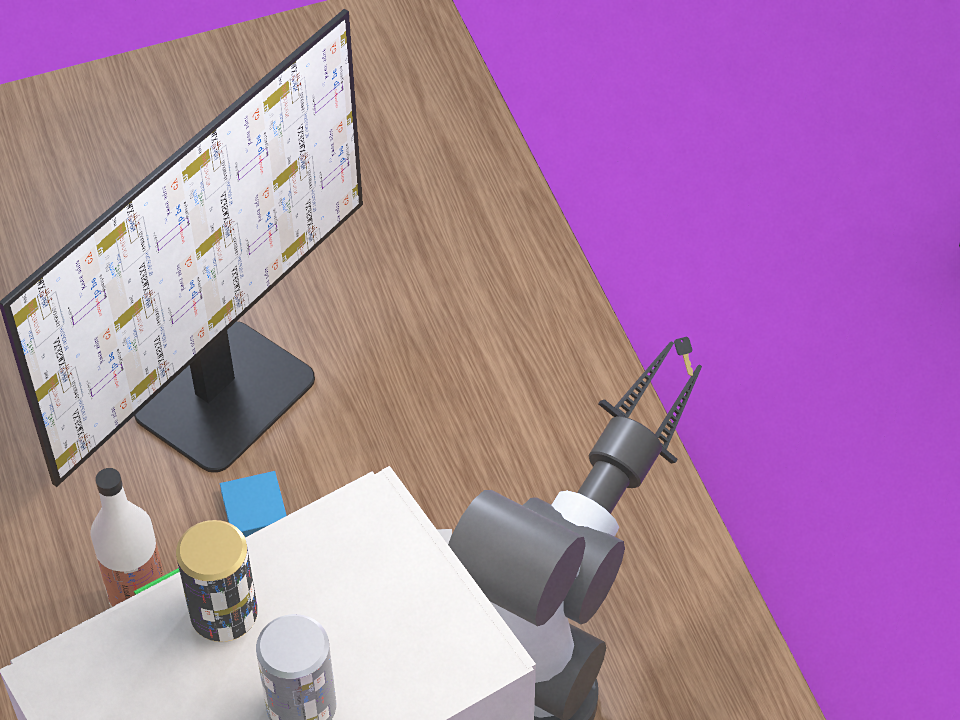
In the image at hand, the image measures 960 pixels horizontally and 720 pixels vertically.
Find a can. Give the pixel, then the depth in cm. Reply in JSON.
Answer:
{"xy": [296, 669], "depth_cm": 190.2}

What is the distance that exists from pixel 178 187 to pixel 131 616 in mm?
703

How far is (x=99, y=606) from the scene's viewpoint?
2.787 metres

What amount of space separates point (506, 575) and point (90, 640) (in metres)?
0.448

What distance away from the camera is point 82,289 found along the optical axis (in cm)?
254.9

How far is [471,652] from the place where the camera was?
2.050 meters

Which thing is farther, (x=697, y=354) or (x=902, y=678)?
(x=697, y=354)

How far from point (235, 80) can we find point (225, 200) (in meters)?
0.692

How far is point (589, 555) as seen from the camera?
2.415 m

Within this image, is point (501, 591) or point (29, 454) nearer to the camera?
point (501, 591)

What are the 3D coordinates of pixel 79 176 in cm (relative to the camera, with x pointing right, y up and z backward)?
(-60.8, 27.9, -323.7)

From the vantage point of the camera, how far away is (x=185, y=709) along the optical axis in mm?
2015

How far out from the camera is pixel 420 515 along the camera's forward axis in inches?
84.39

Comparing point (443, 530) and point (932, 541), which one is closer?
point (443, 530)

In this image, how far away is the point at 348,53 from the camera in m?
2.773

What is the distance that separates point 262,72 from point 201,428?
27.34 inches

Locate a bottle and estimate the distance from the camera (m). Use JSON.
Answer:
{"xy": [123, 541], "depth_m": 2.606}

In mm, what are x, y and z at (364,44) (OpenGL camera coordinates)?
(-184, 504, -3404)

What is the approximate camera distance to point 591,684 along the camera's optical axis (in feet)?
8.654
